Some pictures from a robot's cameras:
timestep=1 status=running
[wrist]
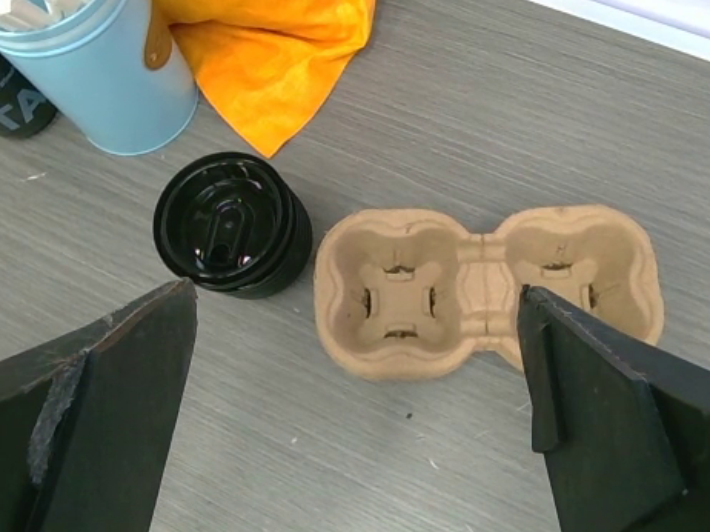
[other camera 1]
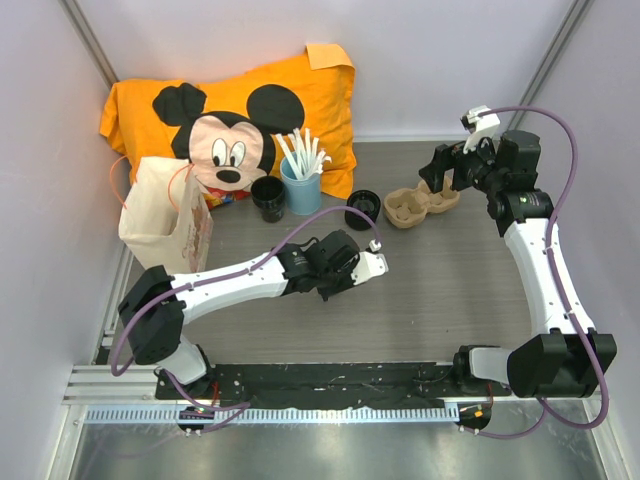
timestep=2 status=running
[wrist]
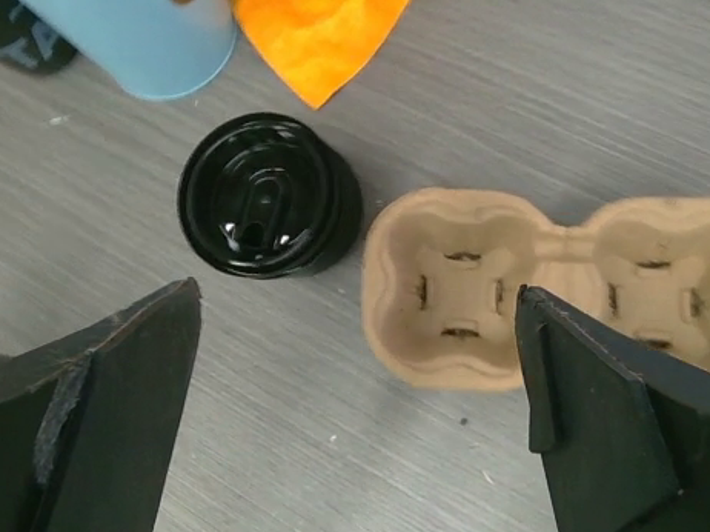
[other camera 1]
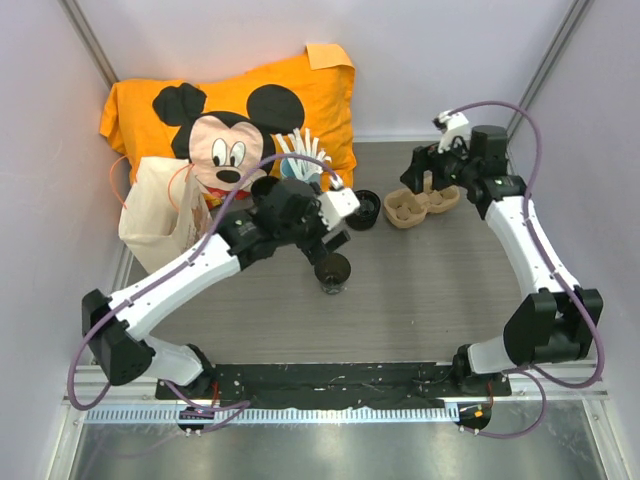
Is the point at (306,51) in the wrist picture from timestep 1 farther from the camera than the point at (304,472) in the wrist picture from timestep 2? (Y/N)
Y
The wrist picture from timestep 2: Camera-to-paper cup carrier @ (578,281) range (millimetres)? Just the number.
309
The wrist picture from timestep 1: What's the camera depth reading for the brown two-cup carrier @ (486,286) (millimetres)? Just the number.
375
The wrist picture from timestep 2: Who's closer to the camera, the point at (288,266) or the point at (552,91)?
point at (288,266)
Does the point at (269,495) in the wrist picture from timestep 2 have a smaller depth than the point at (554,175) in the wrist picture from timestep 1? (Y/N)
Y
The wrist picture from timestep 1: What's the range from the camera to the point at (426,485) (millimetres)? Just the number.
408
